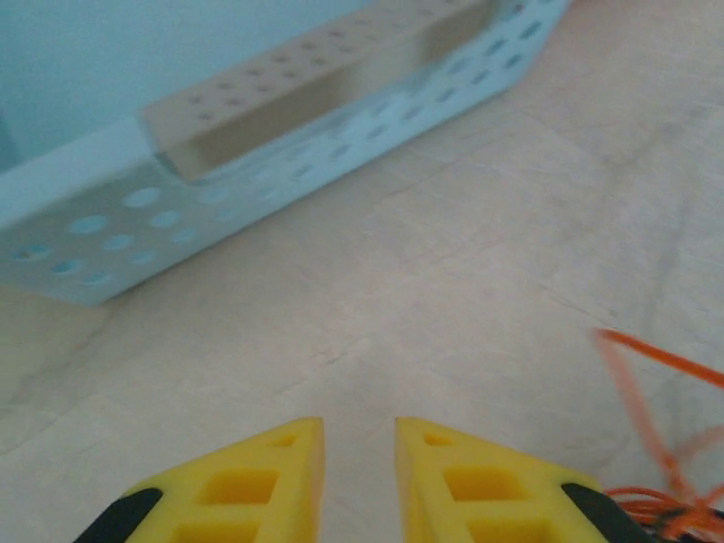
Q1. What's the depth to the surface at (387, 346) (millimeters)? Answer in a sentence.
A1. Seen from the camera, the surface at (387, 346) lies at a depth of 157 millimeters.

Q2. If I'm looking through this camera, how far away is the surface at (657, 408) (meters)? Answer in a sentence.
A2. In this image, the depth of the surface at (657, 408) is roughly 0.153 meters.

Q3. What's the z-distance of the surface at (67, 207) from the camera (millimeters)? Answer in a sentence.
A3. The surface at (67, 207) has a depth from the camera of 95 millimeters.

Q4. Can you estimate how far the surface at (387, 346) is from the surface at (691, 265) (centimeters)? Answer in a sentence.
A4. Taking depth into account, the surface at (691, 265) and the surface at (387, 346) are 12.1 centimeters apart.

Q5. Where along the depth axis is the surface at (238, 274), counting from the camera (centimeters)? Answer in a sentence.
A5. The surface at (238, 274) sits 16.3 centimeters from the camera.

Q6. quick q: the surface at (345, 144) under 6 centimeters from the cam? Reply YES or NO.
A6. NO

